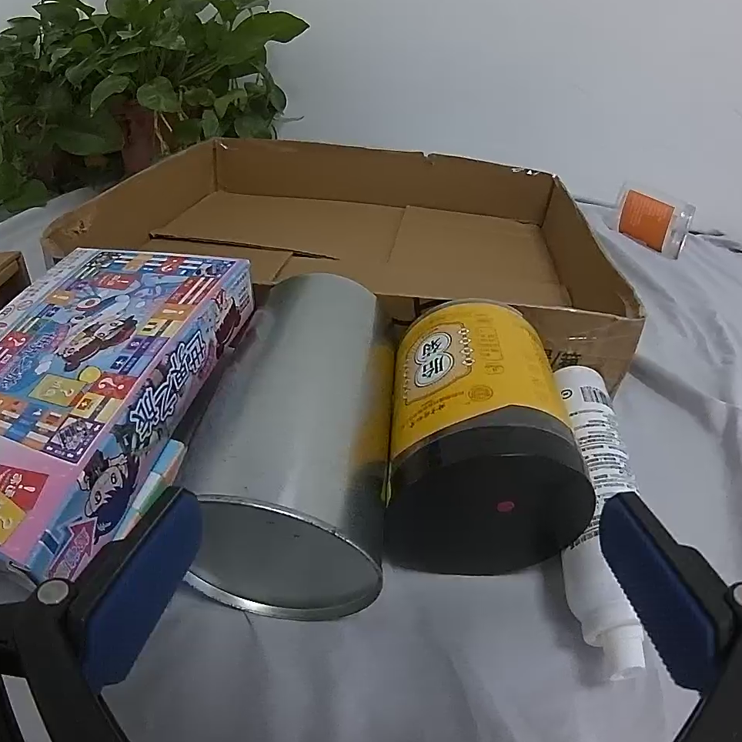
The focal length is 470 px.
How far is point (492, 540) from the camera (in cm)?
17.6
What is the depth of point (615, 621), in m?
0.145
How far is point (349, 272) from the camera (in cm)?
40.6
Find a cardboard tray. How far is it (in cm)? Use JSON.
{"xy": [426, 229], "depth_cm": 49.6}
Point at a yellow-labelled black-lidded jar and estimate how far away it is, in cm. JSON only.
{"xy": [491, 490], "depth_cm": 15.9}
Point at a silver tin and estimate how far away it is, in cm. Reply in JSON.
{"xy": [289, 449], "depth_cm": 15.0}
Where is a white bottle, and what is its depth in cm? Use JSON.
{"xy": [597, 601], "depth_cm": 15.4}
